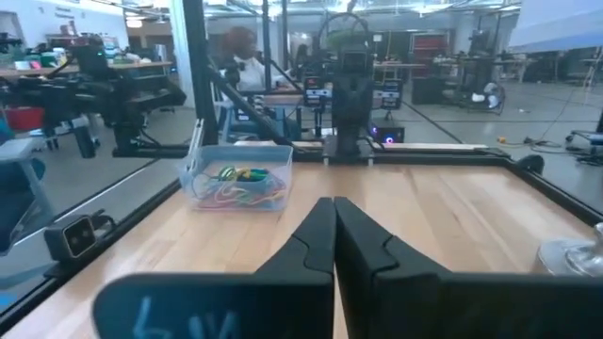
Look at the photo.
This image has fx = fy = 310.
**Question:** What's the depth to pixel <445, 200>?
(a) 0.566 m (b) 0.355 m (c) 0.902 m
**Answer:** (a) 0.566 m

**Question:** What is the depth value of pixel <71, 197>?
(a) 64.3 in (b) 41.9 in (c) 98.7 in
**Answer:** (c) 98.7 in

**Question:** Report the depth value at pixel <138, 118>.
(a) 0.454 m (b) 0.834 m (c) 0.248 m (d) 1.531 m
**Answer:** (b) 0.834 m

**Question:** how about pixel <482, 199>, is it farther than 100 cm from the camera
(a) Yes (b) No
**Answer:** (b) No

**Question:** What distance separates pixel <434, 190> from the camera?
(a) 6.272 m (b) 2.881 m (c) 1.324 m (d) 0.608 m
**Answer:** (d) 0.608 m

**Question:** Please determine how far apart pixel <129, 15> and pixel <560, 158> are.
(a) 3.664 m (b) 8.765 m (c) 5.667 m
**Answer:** (c) 5.667 m

